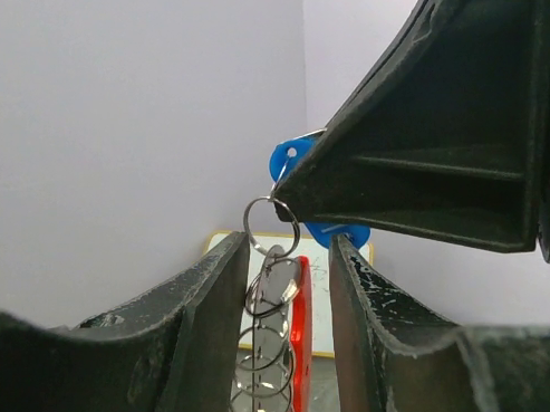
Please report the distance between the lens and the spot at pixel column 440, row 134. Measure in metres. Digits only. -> 0.110
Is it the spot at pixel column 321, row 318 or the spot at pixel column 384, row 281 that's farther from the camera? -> spot at pixel column 321, row 318
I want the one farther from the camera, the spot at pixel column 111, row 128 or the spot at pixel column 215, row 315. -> spot at pixel column 111, row 128
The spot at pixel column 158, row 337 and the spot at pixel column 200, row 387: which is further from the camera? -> spot at pixel column 200, row 387
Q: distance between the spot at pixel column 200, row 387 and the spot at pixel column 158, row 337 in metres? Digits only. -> 0.028
